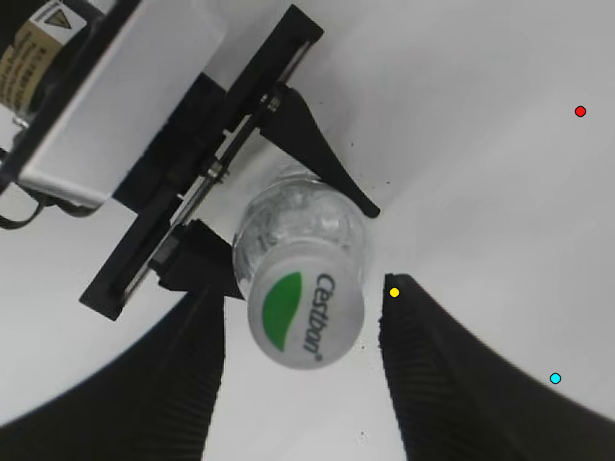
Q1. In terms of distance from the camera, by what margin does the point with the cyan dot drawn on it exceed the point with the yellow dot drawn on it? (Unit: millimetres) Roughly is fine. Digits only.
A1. 194

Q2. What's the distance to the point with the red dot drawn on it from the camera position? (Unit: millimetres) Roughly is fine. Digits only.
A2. 282

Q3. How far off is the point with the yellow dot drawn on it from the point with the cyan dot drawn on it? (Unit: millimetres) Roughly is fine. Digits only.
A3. 253

